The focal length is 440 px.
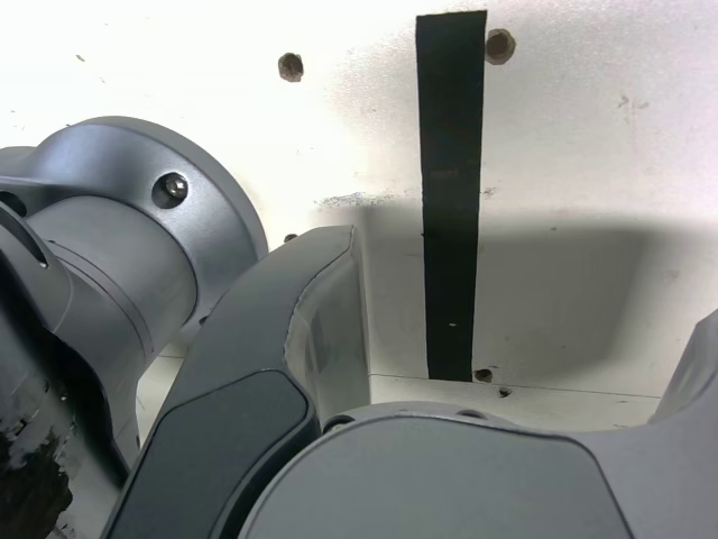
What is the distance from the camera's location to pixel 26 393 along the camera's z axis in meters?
0.103

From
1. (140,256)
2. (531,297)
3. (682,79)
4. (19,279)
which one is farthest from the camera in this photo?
(531,297)

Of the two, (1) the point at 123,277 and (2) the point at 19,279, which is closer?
(2) the point at 19,279

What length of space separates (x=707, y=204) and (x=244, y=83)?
15.7cm

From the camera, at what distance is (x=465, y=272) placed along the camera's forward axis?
6.75 inches

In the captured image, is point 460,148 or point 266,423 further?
point 460,148

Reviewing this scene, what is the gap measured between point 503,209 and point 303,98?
0.258 feet

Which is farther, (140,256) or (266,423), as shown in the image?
(140,256)

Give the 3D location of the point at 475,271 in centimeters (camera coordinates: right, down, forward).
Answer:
(4.6, 0.0, 17.0)

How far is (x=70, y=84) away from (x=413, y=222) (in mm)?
137

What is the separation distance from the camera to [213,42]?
0.142m

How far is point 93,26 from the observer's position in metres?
0.147

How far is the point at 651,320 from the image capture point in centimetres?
16.7

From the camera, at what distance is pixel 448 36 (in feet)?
0.419

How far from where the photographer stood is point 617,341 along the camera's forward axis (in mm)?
175

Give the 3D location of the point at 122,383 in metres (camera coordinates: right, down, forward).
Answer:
(-0.072, 0.035, 0.134)

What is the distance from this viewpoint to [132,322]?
0.139m

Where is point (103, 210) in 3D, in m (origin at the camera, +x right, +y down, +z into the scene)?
(-0.088, -0.021, 0.152)

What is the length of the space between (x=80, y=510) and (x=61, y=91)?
144 mm

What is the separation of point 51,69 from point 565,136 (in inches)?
7.14

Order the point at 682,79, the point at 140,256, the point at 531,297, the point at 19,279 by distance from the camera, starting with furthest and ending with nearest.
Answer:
the point at 531,297, the point at 140,256, the point at 682,79, the point at 19,279

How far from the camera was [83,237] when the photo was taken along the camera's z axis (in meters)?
0.139

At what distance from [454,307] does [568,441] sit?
128 millimetres
